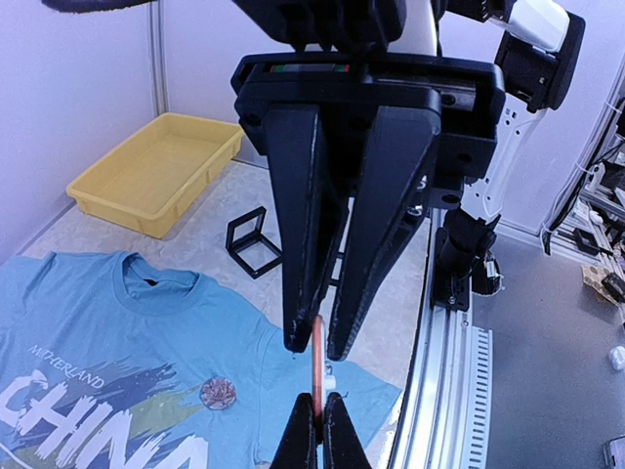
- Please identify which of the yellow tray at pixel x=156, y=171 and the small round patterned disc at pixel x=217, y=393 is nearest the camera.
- the small round patterned disc
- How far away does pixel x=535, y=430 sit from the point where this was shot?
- 37.5 cm
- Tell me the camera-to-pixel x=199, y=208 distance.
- 64.3 cm
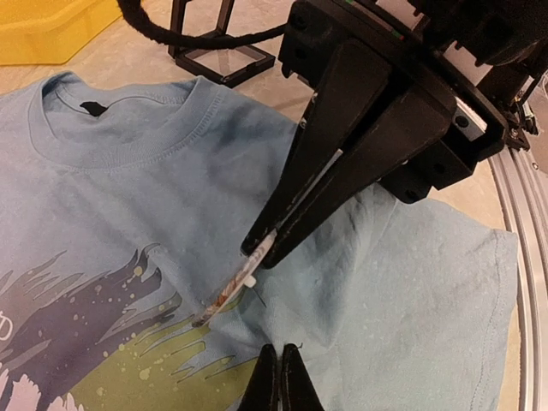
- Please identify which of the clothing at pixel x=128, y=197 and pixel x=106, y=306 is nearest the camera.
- pixel x=106, y=306
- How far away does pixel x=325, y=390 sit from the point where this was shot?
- 12.4 cm
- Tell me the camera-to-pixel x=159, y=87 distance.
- 22.5 cm
